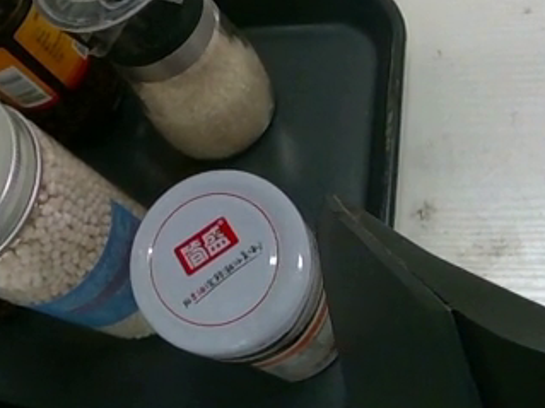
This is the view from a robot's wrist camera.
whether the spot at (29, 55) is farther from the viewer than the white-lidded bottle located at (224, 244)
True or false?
True.

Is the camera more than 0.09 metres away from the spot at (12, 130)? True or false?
True.

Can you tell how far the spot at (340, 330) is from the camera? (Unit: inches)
5.5 inches.

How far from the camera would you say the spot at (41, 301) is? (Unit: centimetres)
23.4 centimetres.

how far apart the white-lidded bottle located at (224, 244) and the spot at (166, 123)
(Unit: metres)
0.106 metres.

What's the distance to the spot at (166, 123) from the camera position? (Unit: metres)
0.310 metres.

